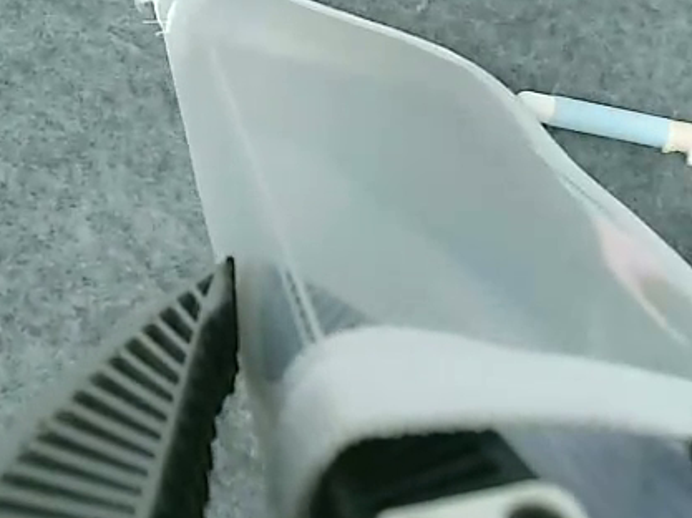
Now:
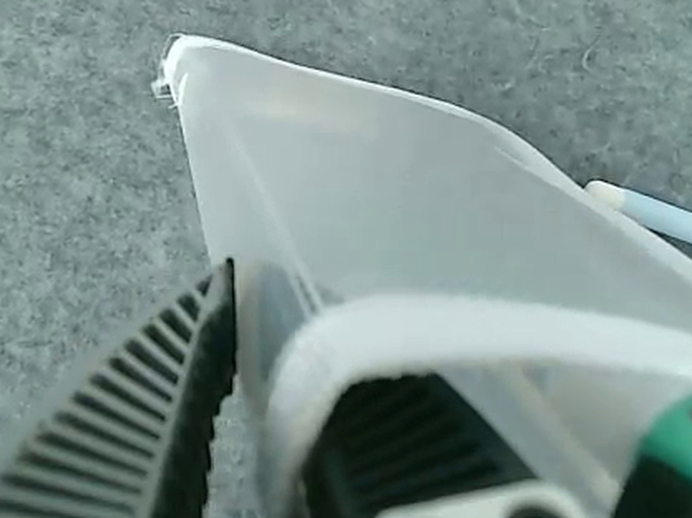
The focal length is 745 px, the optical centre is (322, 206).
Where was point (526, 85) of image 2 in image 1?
[441, 4]
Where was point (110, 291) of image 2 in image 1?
[38, 276]
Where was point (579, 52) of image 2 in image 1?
out of view
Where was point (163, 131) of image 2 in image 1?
[69, 105]
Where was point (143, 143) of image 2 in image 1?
[50, 120]
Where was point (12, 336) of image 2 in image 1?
out of view
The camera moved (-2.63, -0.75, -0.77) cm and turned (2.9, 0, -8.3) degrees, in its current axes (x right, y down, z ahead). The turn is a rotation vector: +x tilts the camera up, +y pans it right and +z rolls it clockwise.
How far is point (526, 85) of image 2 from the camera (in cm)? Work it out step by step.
Same point in image 1: (441, 4)
Lens distortion: small
Corrected for the turn = (441, 4) rotated by (-2.9, 0, 8.3) degrees = (464, 63)
Disparity in x = 464 − 526 = -62 px
Pixels from centre = 464 − 322 = 142 px
Depth = (focal length × move right − pixels from centre × move ahead) ÷ disparity = (745 × (-2.63) − 142 × (-0.77)) ÷ (-62) = (-1959.35 − (-109.34)) ÷ (-62) = -1850.01 ÷ (-62) = 29.8 cm
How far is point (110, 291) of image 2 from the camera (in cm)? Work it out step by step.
Same point in image 1: (38, 276)
Lens distortion: small
Corrected for the turn = (38, 276) rotated by (-2.9, 0, 8.3) degrees = (27, 272)
Disparity in x = 27 − 110 = -83 px
Pixels from centre = 27 − 322 = -295 px
Depth = (focal length × move right − pixels from centre × move ahead) ÷ disparity = (745 × (-2.63) − (-295) × (-0.77)) ÷ (-83) = (-1959.35 − 227.15) ÷ (-83) = -2186.5 ÷ (-83) = 26.3 cm
